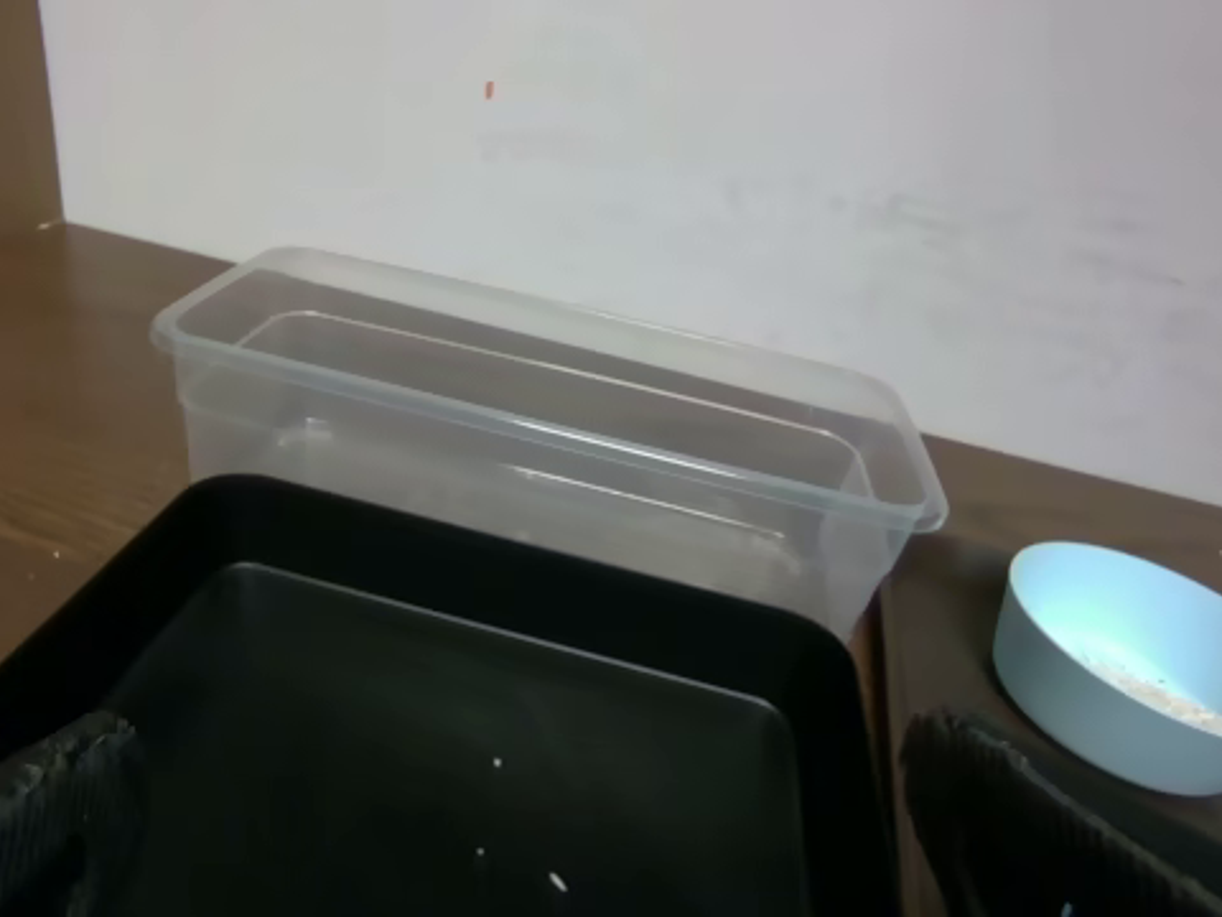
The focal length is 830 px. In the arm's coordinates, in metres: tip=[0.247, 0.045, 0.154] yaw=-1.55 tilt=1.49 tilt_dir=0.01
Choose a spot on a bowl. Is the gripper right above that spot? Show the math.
Bowl: pixel (1151, 666)
Where the gripper would land: below the picture
Error right in the picture ~ 0.328 m
Error up in the picture ~ 0.217 m
Picture right, in the arm's axes = (cos(yaw), sin(yaw)) = (cos(-1.55), sin(-1.55)) = (0.021, -1.000)
Picture up, in the arm's axes = (-sin(yaw), cos(yaw)) = (1.000, 0.021)
Move = error right * picture right + error up * picture up = 0.328 * (0.021, -1.000) + 0.217 * (1.000, 0.021) = (0.224, -0.323) m
Goal = tip + move = (0.247, 0.045) + (0.224, -0.323) = (0.471, -0.278) m
Distance to move = sqrt(0.224**2 + (-0.323)**2) = 0.393 m
Lined up (within 0.02 m)? 0.393 >= 0.02, so no
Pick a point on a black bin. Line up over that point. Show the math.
Black bin: pixel (439, 714)
Where the gripper would land: below the picture
Error right in the picture ~ -0.001 m
Error up in the picture ~ 0.153 m
Picture right, in the arm's axes = (cos(yaw), sin(yaw)) = (cos(-1.55), sin(-1.55)) = (0.021, -1.000)
Picture up, in the arm's axes = (-sin(yaw), cos(yaw)) = (1.000, 0.021)
Move = error right * picture right + error up * picture up = -0.001 * (0.021, -1.000) + 0.153 * (1.000, 0.021) = (0.153, 0.004) m
Goal = tip + move = (0.247, 0.045) + (0.153, 0.004) = (0.400, 0.049) m
Distance to move = sqrt(0.153**2 + 0.004**2) = 0.153 m
Already lined up (within 0.02 m)? 0.153 >= 0.02, so no
